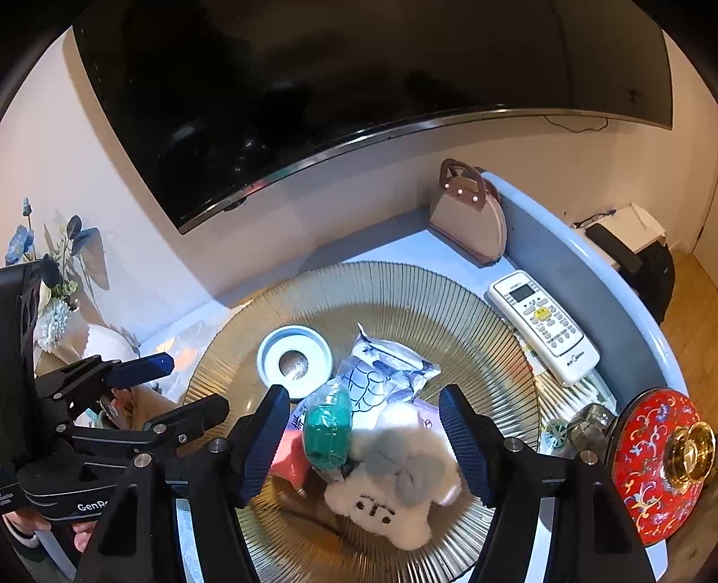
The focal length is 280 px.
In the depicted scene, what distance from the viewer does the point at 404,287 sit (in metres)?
0.243

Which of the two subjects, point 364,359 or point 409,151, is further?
point 409,151

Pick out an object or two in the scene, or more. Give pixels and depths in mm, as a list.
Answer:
- pale blue table [395,242]: 353 mm
- white remote control [543,324]: 207 mm

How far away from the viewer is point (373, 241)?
1.201ft

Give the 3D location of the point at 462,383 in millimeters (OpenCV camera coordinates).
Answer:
(83, 54, 214)

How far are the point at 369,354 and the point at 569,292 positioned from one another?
193 mm

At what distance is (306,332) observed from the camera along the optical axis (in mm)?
250

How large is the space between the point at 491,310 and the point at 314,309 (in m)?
0.161

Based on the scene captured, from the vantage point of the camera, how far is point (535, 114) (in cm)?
19.5

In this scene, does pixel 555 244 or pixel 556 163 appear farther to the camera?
pixel 556 163

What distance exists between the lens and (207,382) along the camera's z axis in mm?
213

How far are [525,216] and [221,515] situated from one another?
30.0 centimetres

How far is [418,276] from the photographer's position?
8.97 inches

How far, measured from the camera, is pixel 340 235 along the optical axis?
0.389m

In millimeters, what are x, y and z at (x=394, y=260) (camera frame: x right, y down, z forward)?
(39, -70, 333)

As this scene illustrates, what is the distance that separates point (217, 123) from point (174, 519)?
0.247 meters

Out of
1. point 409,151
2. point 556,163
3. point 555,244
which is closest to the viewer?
point 555,244

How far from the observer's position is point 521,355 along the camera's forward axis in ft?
0.513
